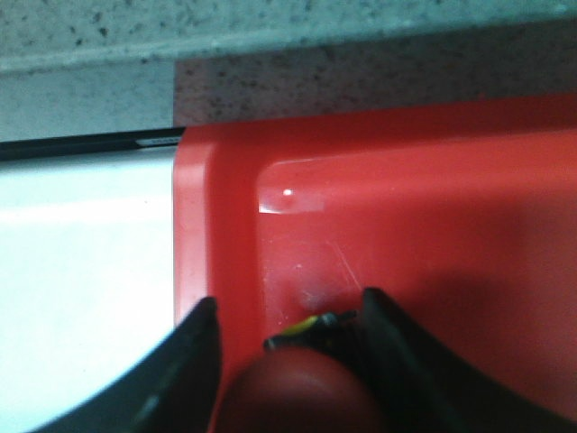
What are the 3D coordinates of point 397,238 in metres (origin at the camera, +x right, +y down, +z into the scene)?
(0.043, 0.013, 0.172)

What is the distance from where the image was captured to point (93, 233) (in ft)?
0.623

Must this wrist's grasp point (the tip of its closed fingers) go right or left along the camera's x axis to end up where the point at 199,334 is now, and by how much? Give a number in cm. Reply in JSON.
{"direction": "left", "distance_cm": 2.1}

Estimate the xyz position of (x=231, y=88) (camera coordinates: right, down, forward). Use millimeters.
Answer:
(-13, -28, 108)

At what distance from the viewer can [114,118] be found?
127 mm

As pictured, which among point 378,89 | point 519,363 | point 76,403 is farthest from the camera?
point 76,403

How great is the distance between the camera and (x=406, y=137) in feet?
0.559

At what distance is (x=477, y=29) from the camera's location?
0.275ft

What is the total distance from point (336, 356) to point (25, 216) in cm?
15.6

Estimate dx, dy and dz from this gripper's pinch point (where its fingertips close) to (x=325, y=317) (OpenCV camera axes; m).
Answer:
(0.007, -0.003, -0.001)

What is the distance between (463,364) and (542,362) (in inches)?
4.07

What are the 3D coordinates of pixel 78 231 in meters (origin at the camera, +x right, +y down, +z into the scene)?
(-0.088, 0.011, 0.191)

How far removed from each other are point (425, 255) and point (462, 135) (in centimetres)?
4.8

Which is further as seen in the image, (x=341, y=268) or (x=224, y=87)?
(x=341, y=268)

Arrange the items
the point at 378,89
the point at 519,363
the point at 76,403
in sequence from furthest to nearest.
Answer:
the point at 76,403
the point at 519,363
the point at 378,89

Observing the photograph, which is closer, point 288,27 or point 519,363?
point 288,27

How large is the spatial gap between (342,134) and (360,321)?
79mm

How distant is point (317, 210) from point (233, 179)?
36 millimetres

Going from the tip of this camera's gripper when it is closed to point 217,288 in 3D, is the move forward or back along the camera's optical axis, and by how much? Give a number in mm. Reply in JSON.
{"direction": "forward", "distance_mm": 32}

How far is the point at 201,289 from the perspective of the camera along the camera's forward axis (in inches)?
5.76

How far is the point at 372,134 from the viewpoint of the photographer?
0.555 ft

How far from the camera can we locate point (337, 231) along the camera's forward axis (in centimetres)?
17.4

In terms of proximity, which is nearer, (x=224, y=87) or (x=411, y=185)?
(x=224, y=87)

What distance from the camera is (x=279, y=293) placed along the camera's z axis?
17.2cm

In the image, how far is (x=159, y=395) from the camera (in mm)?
70

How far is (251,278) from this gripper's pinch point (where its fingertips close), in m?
0.054

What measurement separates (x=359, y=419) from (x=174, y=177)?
10.1 centimetres
